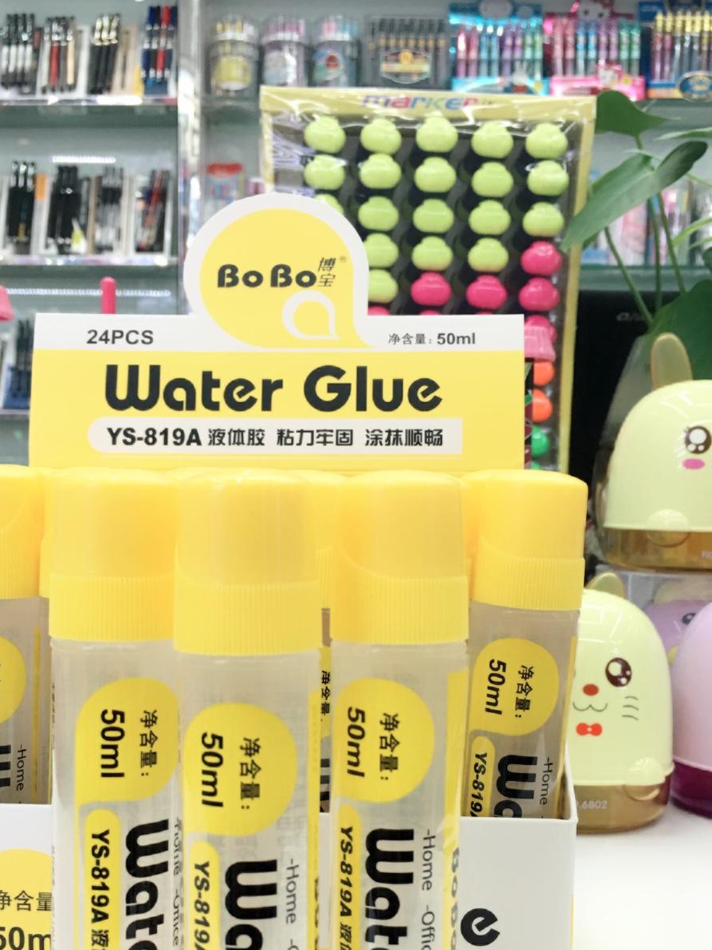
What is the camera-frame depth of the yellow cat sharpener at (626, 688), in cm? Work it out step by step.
Opposite edges: (609, 573), (616, 833)
True span parallel to the image plane ≈ 12.4 cm
Apparent span = √((616 - 609)² + (833 - 573)²) = 260 px
Focal length ≈ 1100 px
Depth = focal length · true span / apparent span = 1100 · 12.4 / 260 = 52.5 cm
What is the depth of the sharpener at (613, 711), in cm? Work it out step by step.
Opposite edges: (621, 594), (619, 832)
True span parallel to the image plane ≈ 11.3 cm
Apparent span = √((621 - 619)² + (832 - 594)²) = 238 px
Depth = focal length · true span / apparent span = 1100 · 11.3 / 238 = 52.2 cm
